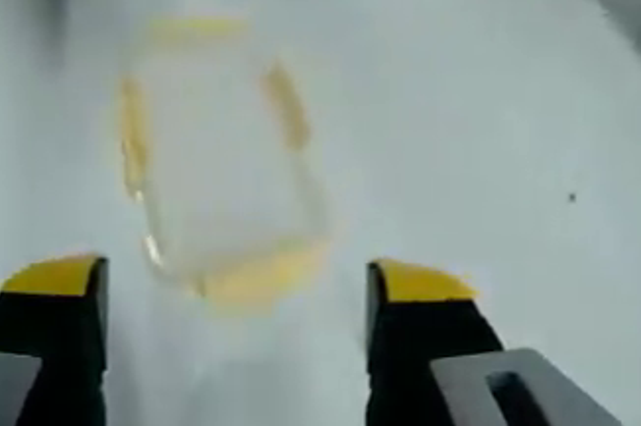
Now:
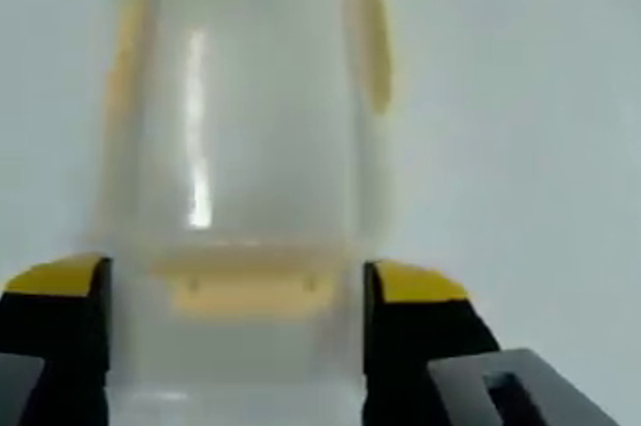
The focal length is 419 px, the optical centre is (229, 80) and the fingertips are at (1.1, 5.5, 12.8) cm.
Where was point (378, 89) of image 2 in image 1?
[301, 144]
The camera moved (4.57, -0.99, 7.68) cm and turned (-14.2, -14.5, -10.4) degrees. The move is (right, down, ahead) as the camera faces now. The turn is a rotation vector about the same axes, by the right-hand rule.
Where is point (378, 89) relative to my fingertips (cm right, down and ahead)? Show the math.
Match in image 1: (301, 144)
Lens distortion: too large to triangulate
Estimated depth ~ 17.4 cm
Right of the camera ~ 6.4 cm
Down from the camera ~ 0.4 cm
Offset = (right, down, depth) - fingertips = (6.4, 0.4, 17.4) - (1.1, 5.5, 12.8) = (5.3, -5.1, 4.6) cm
If I closed now, would that point be between the fingertips? no
